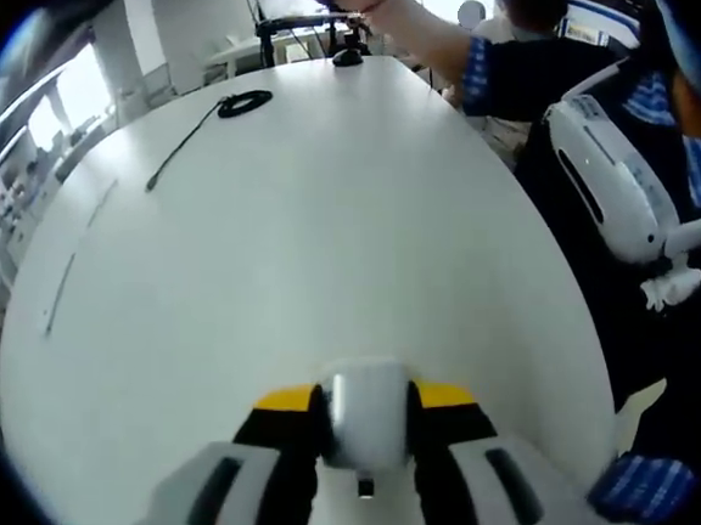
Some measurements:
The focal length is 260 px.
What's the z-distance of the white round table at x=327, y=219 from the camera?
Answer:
~18.8 cm.
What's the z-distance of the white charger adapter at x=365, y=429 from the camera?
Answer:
~8.4 cm.
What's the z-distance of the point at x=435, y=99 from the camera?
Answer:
~32.7 cm.
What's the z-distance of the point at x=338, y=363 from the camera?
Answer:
~13.0 cm.
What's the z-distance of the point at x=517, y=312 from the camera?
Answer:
~13.7 cm.
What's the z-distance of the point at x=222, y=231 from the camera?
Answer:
~19.0 cm.
